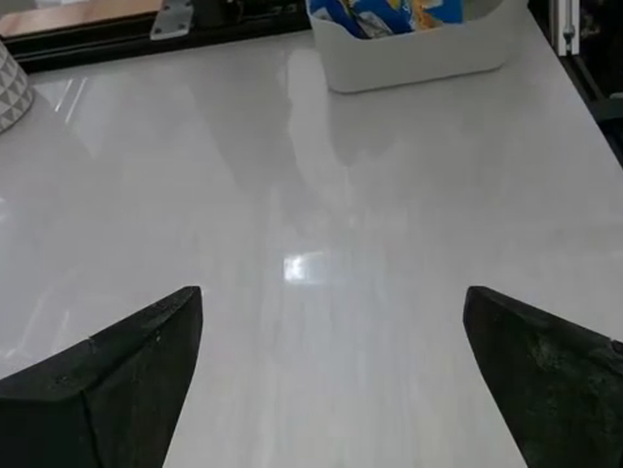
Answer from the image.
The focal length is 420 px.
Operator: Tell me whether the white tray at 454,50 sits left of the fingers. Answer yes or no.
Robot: no
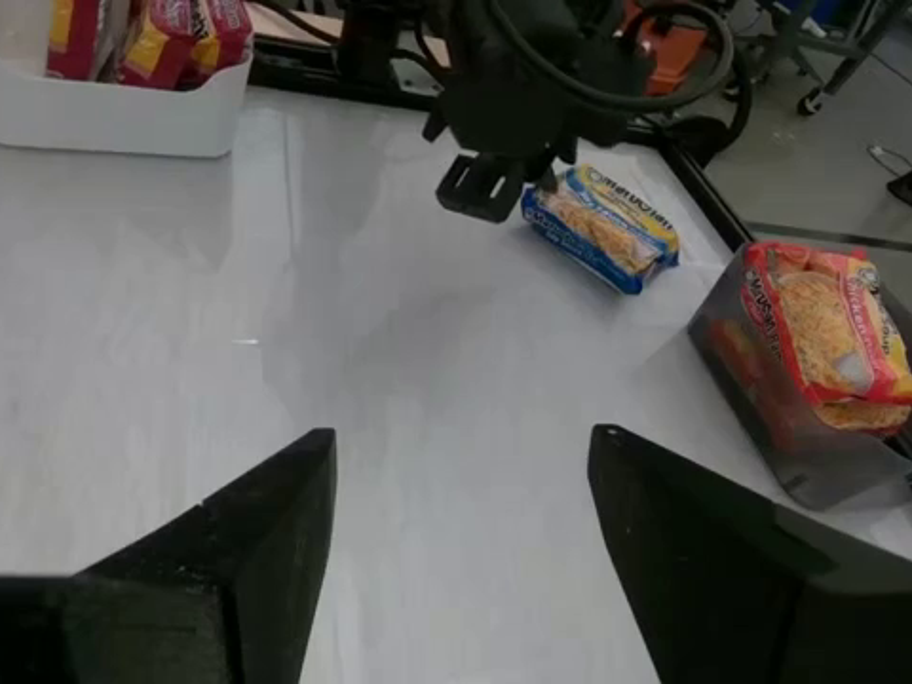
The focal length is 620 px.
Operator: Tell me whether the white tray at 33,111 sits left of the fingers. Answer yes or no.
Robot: yes
